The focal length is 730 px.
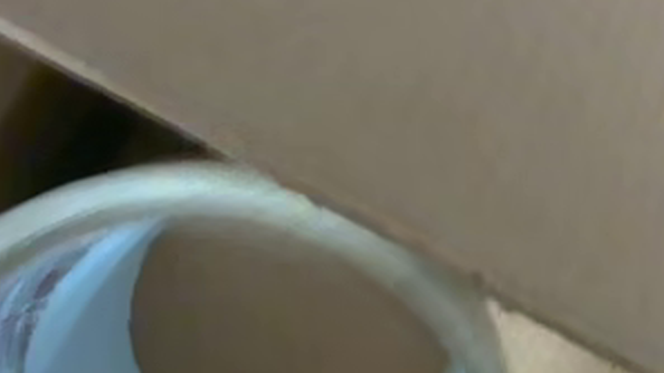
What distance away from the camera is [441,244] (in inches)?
2.86

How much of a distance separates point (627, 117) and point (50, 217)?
7.3 centimetres

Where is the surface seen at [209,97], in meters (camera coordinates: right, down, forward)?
(-0.012, -0.009, 0.075)

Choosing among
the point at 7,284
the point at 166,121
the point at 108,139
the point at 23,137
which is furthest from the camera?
the point at 108,139

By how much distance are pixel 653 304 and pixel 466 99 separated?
0.104 ft

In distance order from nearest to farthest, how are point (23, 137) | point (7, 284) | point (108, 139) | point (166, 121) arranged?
point (166, 121) → point (7, 284) → point (23, 137) → point (108, 139)

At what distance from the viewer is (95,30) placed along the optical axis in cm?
7.5

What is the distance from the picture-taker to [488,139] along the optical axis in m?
0.081

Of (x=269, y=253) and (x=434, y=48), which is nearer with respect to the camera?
(x=434, y=48)

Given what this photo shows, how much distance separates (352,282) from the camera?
17.3 cm

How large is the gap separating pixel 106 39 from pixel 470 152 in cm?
3.8

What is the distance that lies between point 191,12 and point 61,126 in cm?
7.1

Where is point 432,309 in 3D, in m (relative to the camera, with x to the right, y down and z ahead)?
(0.013, 0.015, 0.089)

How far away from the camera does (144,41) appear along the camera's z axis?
7.6 cm

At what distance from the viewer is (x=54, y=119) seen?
0.449ft

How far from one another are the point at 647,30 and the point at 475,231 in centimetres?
4.8

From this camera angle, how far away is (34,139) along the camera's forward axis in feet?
0.437

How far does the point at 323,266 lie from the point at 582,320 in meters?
0.105

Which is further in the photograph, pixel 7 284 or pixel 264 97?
pixel 7 284

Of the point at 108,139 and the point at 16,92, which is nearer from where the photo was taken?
the point at 16,92

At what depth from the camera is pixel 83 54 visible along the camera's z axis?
2.89 inches

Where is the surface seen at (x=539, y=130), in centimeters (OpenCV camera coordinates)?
(2.5, -0.7, 8.4)

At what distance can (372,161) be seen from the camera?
76 mm
